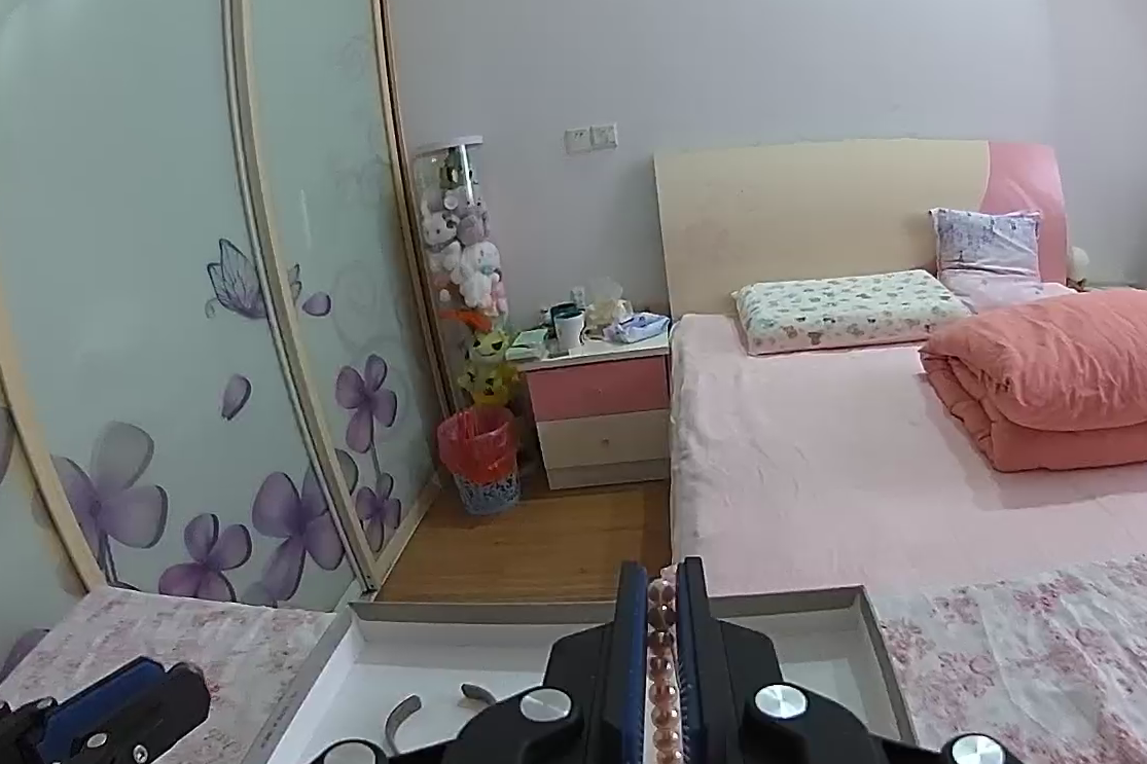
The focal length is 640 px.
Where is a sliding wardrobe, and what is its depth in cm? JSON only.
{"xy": [134, 329], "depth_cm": 87.2}
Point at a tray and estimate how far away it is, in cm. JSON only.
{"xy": [380, 654], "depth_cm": 36.5}
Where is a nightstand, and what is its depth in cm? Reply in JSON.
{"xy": [597, 399], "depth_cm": 195.8}
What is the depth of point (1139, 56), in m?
1.716
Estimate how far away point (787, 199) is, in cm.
198.0
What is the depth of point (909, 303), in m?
1.707
